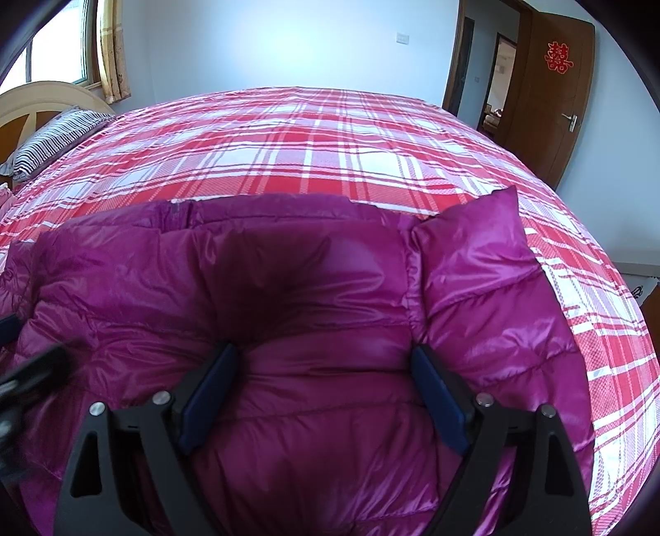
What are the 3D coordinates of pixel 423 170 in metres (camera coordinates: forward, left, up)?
(0.262, -0.119, 0.131)

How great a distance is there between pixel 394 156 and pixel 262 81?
186.6cm

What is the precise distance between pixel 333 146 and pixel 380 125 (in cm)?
19.6

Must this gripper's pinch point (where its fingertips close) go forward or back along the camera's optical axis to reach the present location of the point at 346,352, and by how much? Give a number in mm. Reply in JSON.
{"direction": "back", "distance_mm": 28}

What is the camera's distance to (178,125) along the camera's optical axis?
1.321 feet

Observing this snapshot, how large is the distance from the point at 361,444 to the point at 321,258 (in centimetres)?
7.9

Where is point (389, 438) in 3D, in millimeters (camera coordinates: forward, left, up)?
(78, -24, -58)

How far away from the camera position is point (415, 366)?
0.099 m

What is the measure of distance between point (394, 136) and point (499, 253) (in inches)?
13.14

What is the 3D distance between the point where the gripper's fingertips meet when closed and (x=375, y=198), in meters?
0.145

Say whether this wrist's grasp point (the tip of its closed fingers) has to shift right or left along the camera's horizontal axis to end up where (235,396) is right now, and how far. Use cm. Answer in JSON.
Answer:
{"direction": "left", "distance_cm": 3.6}

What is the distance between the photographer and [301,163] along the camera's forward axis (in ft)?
0.807

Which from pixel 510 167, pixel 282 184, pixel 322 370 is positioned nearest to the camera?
pixel 322 370

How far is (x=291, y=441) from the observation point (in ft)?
0.249

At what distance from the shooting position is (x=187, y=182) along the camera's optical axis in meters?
0.219

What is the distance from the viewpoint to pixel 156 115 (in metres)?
0.569

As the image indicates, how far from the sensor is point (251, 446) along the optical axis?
0.235ft

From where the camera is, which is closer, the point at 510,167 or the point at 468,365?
the point at 468,365

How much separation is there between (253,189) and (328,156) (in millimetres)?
106

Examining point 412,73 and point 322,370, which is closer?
point 322,370

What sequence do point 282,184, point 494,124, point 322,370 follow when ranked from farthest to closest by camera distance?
point 494,124 → point 282,184 → point 322,370

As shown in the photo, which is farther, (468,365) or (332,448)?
(468,365)

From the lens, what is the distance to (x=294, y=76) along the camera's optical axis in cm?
141.7

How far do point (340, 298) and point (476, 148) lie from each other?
1.689ft

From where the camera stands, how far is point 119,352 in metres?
0.088

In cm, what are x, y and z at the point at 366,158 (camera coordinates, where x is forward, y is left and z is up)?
(26.7, -5.0, 14.3)

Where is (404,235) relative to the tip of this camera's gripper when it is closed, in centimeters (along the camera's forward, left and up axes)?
(0.0, -4.2, 6.1)
